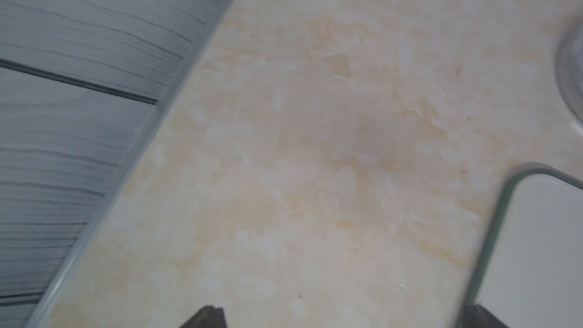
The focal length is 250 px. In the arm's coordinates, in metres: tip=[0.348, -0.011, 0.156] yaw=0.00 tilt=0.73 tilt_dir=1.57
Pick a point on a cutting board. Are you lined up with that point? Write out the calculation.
Cutting board: pixel (579, 276)
Going straight down, the gripper lands at: (330, 260)
Gap right in the picture ~ 0.225 m
Gap up in the picture ~ -0.013 m
Picture right, in the arm's axes = (cos(yaw), sin(yaw)) = (cos(0.00), sin(0.00)) = (1.000, 0.000)
Picture up, in the arm's axes = (-sin(yaw), cos(yaw)) = (0.000, 1.000)
Move = gap right * picture right + gap up * picture up = 0.225 * (1.000, 0.000) + (-0.013) * (0.000, 1.000) = (0.225, -0.013) m
Target = tip + move = (0.348, -0.011) + (0.225, -0.013) = (0.573, -0.024) m
Length of the move = sqrt(0.225**2 + (-0.013)**2) = 0.225 m
Lined up (within 0.02 m)? 0.225 >= 0.02, so no
